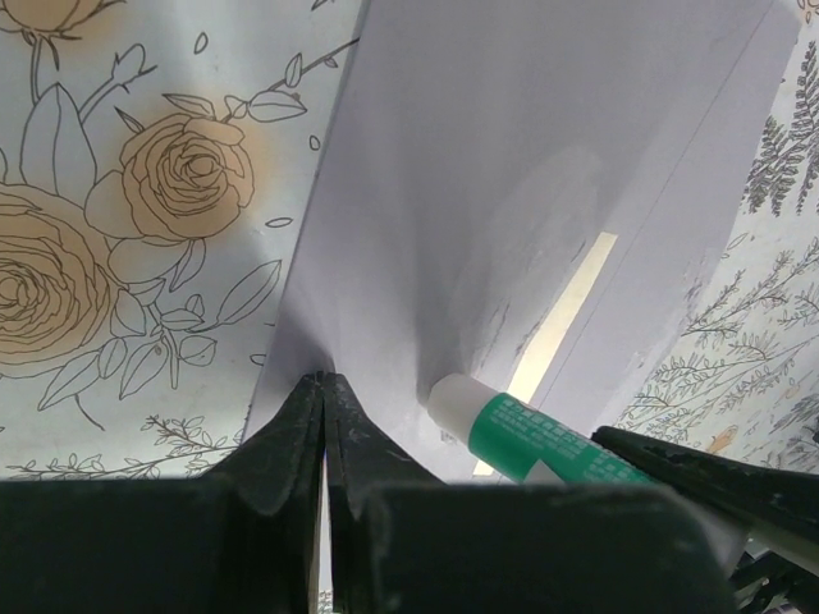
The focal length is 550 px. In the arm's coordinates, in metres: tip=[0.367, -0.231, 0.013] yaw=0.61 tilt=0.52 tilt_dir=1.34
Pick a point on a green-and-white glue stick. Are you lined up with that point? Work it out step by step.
Green-and-white glue stick: at (515, 435)
Spot straight below the gripper: (319, 376)
Error right in the picture ≈ 0.038 m
Error up in the picture ≈ -0.005 m
Picture right, in the arm's axes = (cos(yaw), sin(yaw)) = (cos(0.61), sin(0.61)) = (0.820, 0.573)
Picture up, in the arm's axes = (-sin(yaw), cos(yaw)) = (-0.573, 0.820)
Move = error right × picture right + error up × picture up = 0.038 × (0.820, 0.573) + (-0.005) × (-0.573, 0.820) = (0.034, 0.018) m
Target = tip + move = (0.367, -0.231) + (0.034, 0.018) = (0.401, -0.213) m
Distance to move = √(0.034² + 0.018²) = 0.038 m
Lined up (within 0.02 m)? 0.038 ≥ 0.02, so no
